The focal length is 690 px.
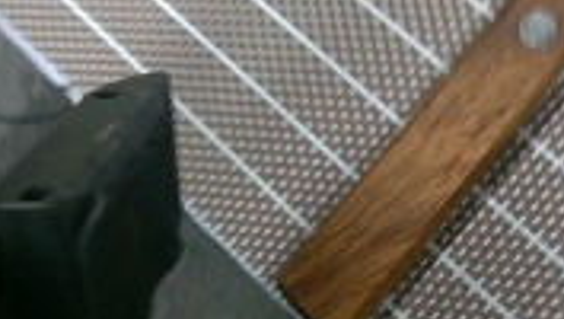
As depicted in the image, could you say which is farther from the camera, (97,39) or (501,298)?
(97,39)

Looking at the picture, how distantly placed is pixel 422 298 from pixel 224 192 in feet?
0.137

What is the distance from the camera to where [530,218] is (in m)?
0.115

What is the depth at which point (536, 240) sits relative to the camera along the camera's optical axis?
11.4cm

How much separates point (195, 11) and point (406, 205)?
59 mm

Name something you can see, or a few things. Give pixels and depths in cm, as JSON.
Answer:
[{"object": "wooden handle", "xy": [495, 94], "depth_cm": 11.2}]

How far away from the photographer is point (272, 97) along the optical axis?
13.2 centimetres

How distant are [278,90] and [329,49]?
12mm

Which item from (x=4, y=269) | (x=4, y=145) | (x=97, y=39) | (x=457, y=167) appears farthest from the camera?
(x=4, y=145)

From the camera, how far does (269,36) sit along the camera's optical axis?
0.134 m

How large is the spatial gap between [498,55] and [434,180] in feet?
0.077

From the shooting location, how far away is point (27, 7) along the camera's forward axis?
15.2cm

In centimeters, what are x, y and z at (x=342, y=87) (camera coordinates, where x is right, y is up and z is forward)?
(1.2, 1.3, 12.8)

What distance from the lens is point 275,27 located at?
0.439 ft

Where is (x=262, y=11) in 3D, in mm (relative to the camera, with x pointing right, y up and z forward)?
(-3, 29, 135)

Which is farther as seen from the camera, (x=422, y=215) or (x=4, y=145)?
(x=4, y=145)

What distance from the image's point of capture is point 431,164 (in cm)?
11.3

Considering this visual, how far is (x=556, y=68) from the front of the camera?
11.0cm
